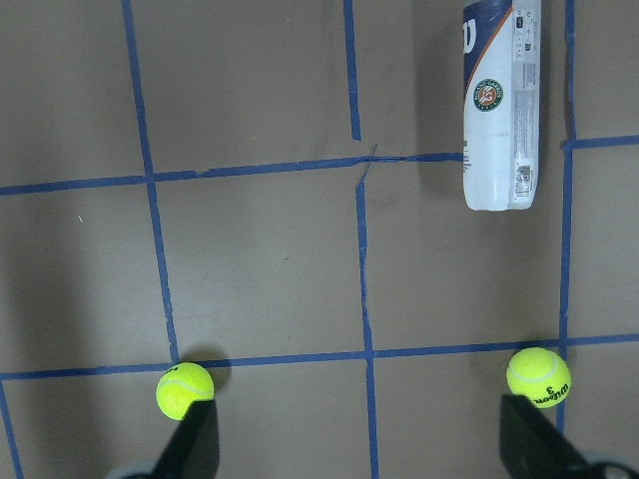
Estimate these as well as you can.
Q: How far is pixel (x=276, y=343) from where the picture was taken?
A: Approximately 584mm.
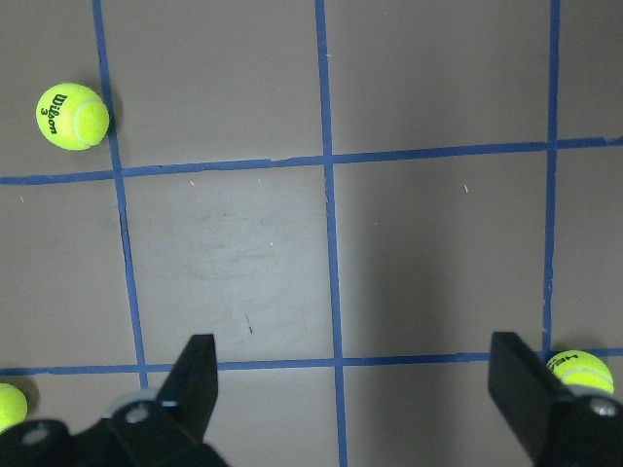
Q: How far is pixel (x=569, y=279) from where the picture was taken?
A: Approximately 501mm.
